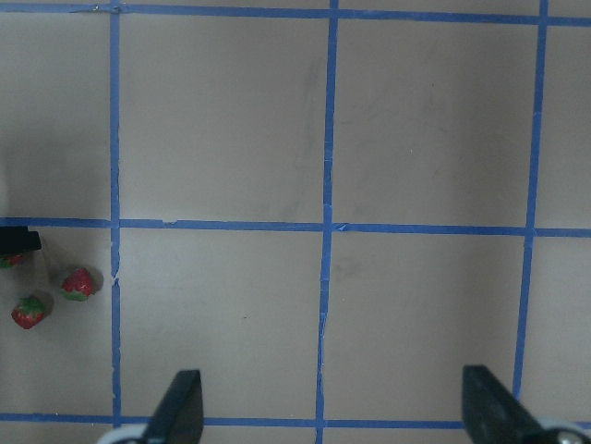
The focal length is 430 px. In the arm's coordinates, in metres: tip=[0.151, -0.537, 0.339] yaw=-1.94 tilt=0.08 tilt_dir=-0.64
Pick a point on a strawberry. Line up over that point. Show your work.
Strawberry: pixel (28, 314)
Going straight down, the gripper lands at: (304, 265)
Offset right in the image ≈ -0.307 m
Offset up in the image ≈ -0.045 m
Image right, in the arm's axes = (cos(yaw), sin(yaw)) = (cos(-1.94), sin(-1.94)) = (-0.361, -0.933)
Image up, in the arm's axes = (-sin(yaw), cos(yaw)) = (0.933, -0.361)
Move = offset right × image right + offset up × image up = -0.307 × (-0.361, -0.933) + (-0.045) × (0.933, -0.361) = (0.069, 0.303) m
New position = tip + move = (0.151, -0.537) + (0.069, 0.303) = (0.220, -0.234) m
Length of the move = √(0.069² + 0.303²) = 0.311 m
Lined up before moving (within 0.02 m)? 0.311 ≥ 0.02, so no
